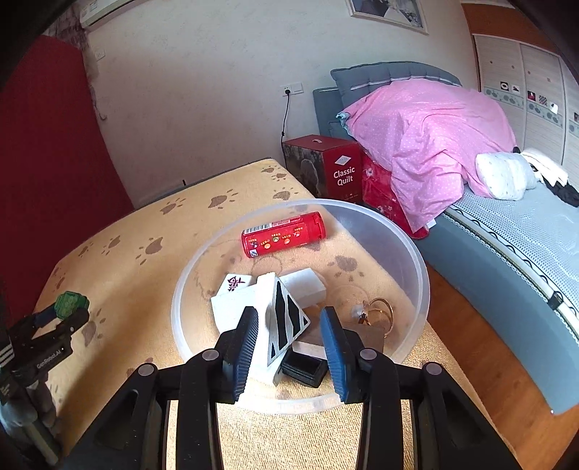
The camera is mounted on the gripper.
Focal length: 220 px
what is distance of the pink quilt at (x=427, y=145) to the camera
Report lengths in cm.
75.8 cm
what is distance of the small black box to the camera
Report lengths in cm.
13.1 cm
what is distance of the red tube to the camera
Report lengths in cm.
23.5 cm
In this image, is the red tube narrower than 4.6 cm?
yes
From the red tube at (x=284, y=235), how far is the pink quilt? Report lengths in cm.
92.4 cm
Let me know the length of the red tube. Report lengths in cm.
9.1 cm
